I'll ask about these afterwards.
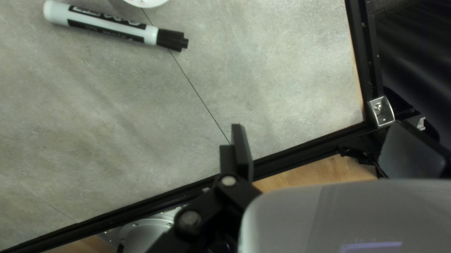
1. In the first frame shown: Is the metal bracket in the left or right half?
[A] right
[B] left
A
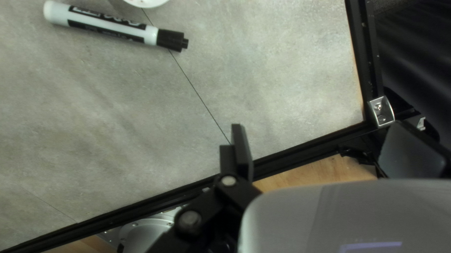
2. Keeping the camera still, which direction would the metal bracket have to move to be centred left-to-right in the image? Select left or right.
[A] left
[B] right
A
